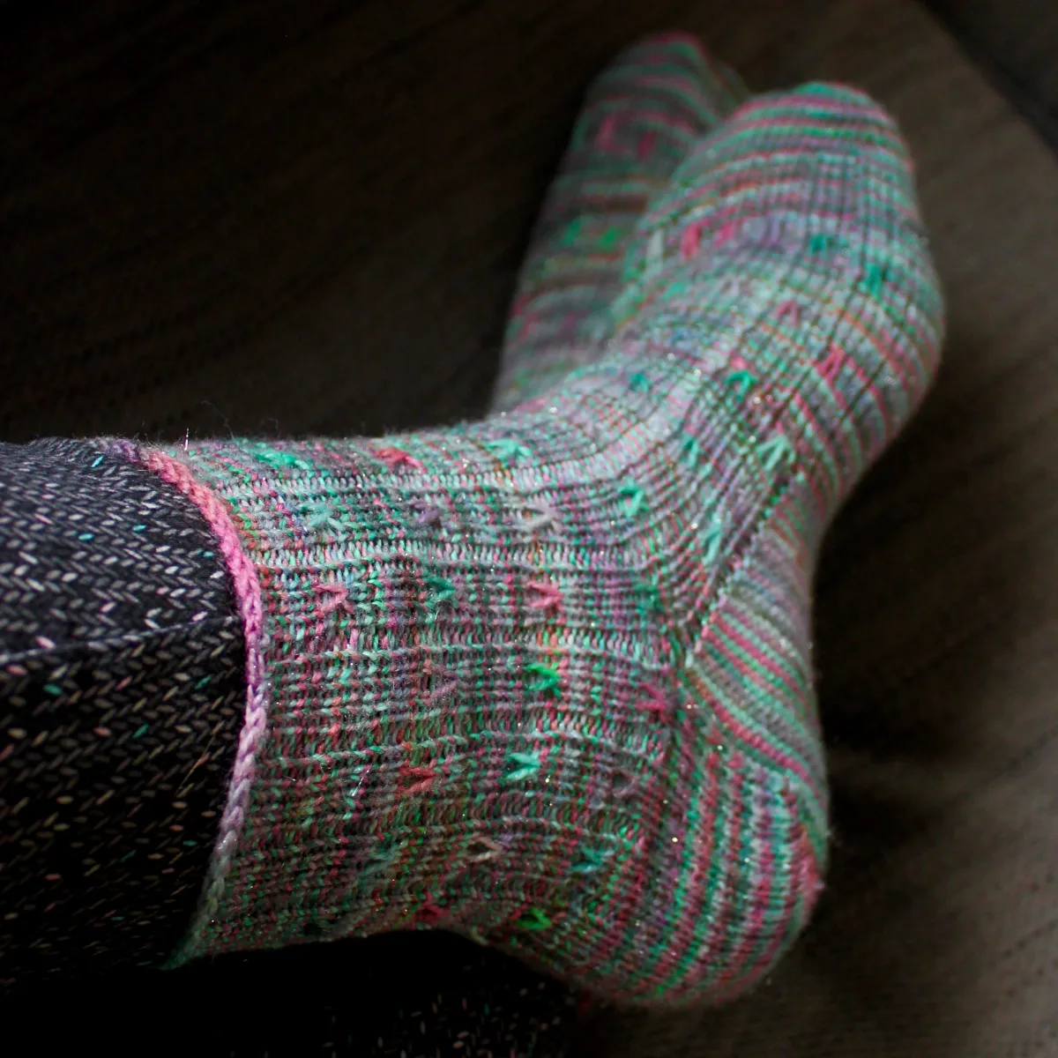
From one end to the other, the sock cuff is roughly 9.3 centimeters.
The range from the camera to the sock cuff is 32.2 centimeters.
